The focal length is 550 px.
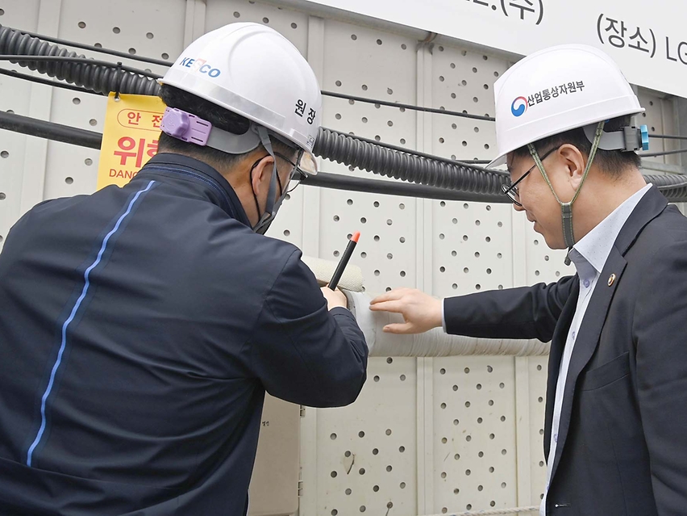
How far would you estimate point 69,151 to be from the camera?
1117 millimetres

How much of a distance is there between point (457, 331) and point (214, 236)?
664mm

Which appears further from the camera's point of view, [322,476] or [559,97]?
[322,476]

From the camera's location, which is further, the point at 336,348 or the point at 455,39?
the point at 455,39

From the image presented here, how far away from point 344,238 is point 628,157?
661 millimetres

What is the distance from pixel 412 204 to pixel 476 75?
1.39 feet

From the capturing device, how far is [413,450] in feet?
4.36

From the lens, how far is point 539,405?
1491 mm

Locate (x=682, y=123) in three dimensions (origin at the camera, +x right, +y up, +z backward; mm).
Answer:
(1099, 434, -1772)

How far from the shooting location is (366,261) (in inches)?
51.9

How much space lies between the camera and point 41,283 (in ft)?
2.02

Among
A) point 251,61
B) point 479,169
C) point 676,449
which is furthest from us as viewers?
point 479,169

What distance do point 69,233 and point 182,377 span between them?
21 centimetres

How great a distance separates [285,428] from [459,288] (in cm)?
61

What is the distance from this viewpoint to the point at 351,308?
1.01 meters

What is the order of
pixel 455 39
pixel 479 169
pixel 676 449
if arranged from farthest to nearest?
pixel 455 39 > pixel 479 169 > pixel 676 449

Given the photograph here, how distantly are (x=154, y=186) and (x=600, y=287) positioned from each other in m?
0.59

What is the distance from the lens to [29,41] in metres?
0.88

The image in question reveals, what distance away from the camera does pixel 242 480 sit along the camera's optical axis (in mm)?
638

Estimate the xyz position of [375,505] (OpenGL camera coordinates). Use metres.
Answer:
(0.07, -0.57, -1.28)

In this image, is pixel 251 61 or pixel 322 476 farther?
pixel 322 476

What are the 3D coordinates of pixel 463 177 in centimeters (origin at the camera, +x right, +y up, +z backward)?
(25, 17, -116)

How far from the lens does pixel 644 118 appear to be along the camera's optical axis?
175cm
